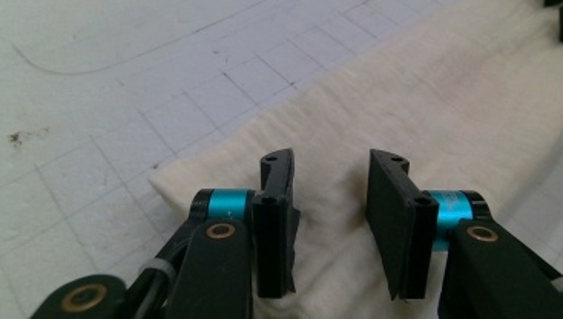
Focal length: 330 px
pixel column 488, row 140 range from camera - 4.9 in
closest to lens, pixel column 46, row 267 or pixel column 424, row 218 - Pixel column 424, row 218
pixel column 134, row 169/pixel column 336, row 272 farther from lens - Pixel column 134, row 169
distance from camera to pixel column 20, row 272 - 4.0 in
